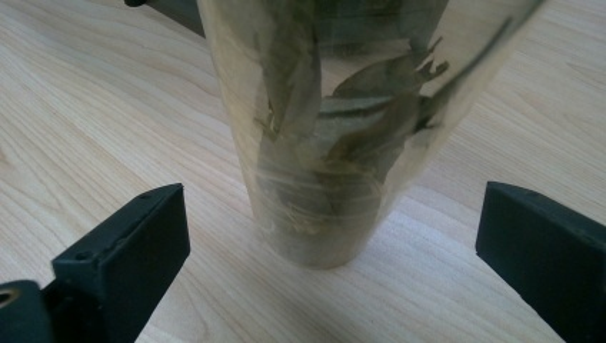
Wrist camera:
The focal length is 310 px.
The spot at column 369, row 290 sits 15.0 cm from the camera.
distance from the spot at column 49, row 27 to the spot at column 493, row 302 is roughly 33.8 cm
Of the spot at column 265, row 239 and the spot at column 89, row 126, the lower depth value goes to the spot at column 265, row 239.
The camera sees the spot at column 493, row 302 at a depth of 14.9 cm.
